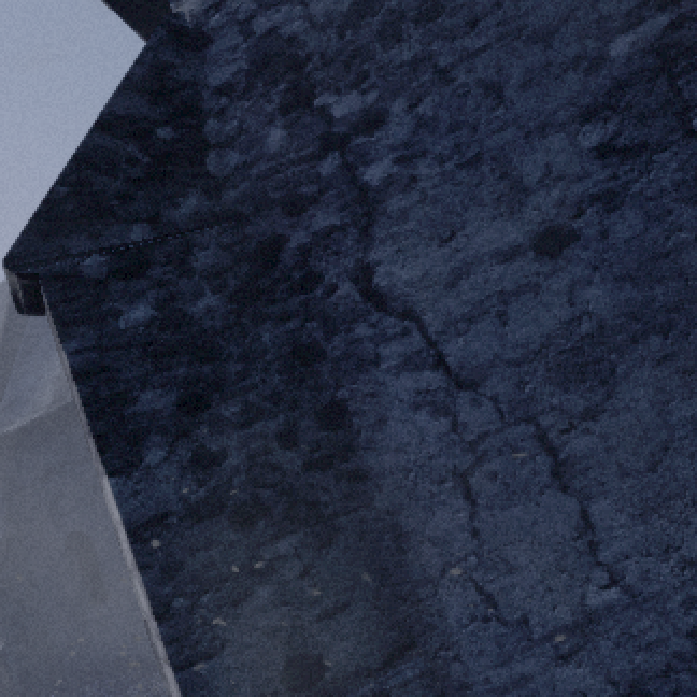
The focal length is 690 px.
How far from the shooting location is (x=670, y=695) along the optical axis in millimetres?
3185

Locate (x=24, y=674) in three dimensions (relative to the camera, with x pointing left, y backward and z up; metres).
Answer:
(7.90, -15.38, -7.95)

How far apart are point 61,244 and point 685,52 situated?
3033mm

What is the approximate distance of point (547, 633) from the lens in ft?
10.9

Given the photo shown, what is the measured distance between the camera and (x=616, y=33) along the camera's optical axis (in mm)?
3488

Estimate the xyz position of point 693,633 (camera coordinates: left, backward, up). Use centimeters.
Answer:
(-147, -319, -125)

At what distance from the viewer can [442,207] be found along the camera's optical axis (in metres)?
3.60

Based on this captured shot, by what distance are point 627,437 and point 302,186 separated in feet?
6.66

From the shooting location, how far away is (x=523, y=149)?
3541 mm

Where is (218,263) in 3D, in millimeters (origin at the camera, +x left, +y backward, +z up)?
(720, -3671, 451)

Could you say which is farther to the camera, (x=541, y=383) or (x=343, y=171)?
(x=343, y=171)

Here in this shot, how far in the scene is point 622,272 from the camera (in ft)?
11.1

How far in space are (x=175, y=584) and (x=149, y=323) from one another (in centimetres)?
129

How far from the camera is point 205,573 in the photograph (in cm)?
314

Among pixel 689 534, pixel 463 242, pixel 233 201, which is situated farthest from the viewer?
pixel 233 201

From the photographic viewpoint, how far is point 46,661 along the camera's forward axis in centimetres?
1618

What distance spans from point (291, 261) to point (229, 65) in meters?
1.20

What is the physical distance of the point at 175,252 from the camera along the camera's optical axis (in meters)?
3.60

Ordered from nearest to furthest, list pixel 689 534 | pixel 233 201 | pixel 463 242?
1. pixel 689 534
2. pixel 463 242
3. pixel 233 201

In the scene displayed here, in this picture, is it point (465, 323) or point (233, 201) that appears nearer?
point (465, 323)

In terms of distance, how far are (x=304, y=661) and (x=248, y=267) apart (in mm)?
2026

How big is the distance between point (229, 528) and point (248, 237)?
1573 millimetres

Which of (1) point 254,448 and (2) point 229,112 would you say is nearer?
(1) point 254,448
